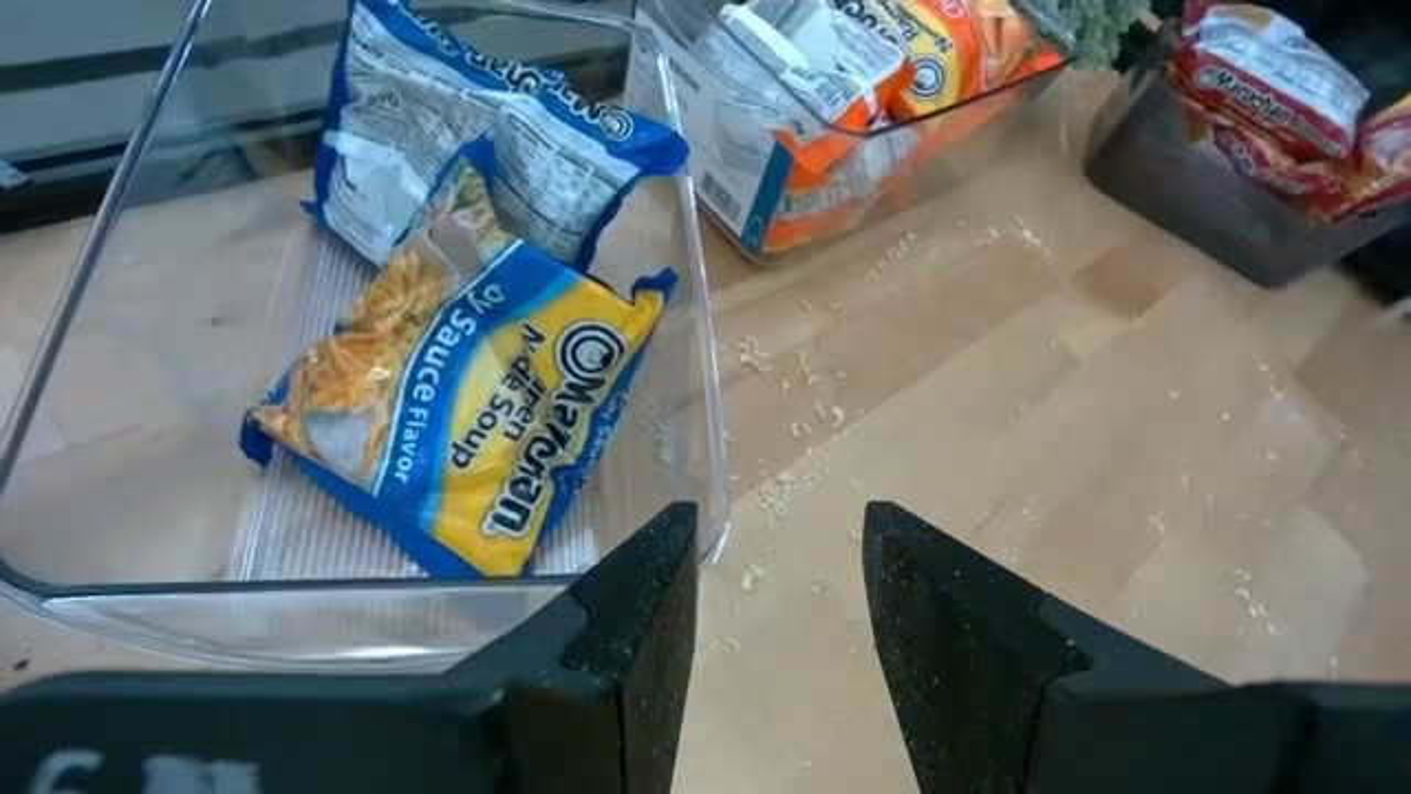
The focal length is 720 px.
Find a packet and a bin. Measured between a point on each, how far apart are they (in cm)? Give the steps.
Packet: pixel (444, 411), depth: about 24.4 cm
Bin: pixel (179, 550), depth: about 23.2 cm
Gap in the image plane: about 9.5 cm
Depth gap = 24.4 - 23.2 = 1.2 cm
Distance = sqrt(gap in the image plane^2 + depth gap^2) = sqrt(9.5^2 + 1.2^2) = 9.6 cm
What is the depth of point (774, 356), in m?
0.352
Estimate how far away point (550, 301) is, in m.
0.235
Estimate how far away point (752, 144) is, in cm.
32.5
